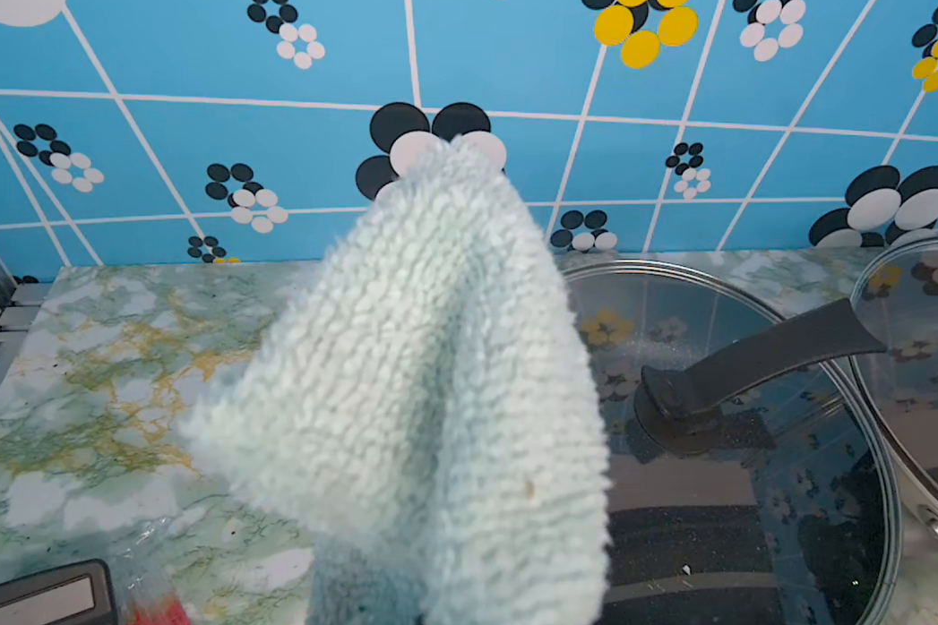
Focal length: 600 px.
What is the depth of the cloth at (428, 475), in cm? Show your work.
True size: about 4.7 cm
Edge pixels: (269, 512), (604, 435)
Size in the image = sqrt((604 - 269)^2 + (512 - 435)^2) = 344 px
Depth = focal length * true size / size in the image = 600 * 4.7 / 344 = 8.2 cm
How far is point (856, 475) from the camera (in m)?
0.44
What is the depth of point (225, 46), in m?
0.49
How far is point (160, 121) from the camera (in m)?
0.53
